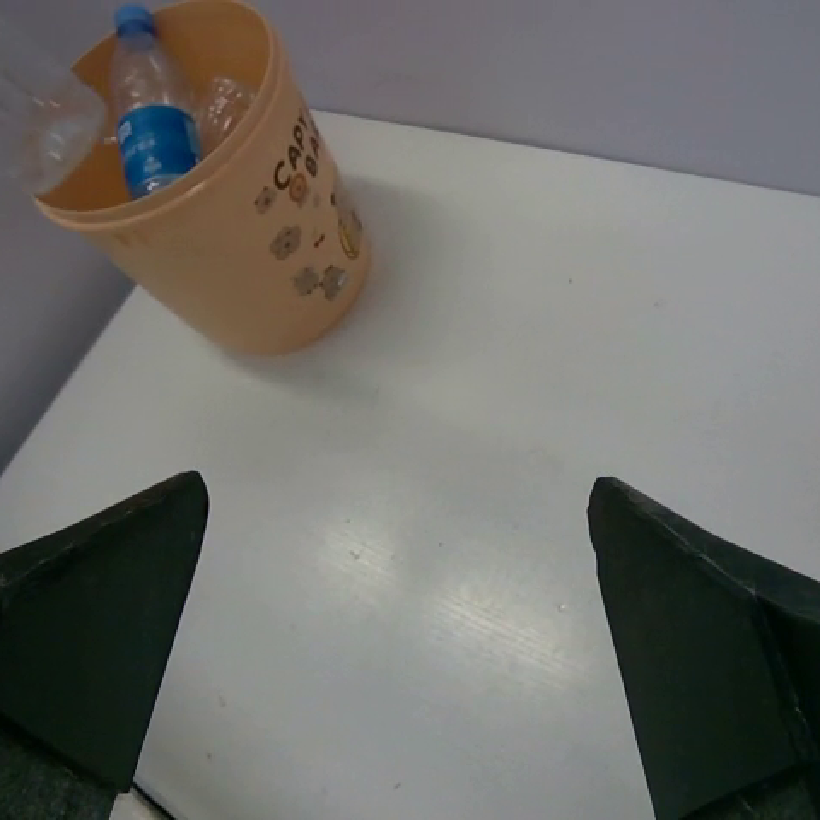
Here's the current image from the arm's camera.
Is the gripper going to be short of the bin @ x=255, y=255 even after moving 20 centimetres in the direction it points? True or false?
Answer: true
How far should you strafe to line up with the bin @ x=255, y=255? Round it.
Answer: left 13 centimetres
